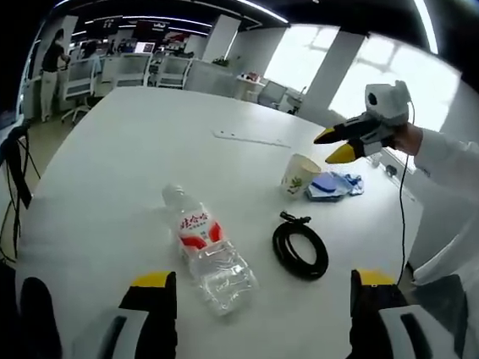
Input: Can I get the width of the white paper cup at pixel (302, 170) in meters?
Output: 0.056 meters.
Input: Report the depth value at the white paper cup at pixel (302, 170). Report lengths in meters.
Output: 0.340 meters.
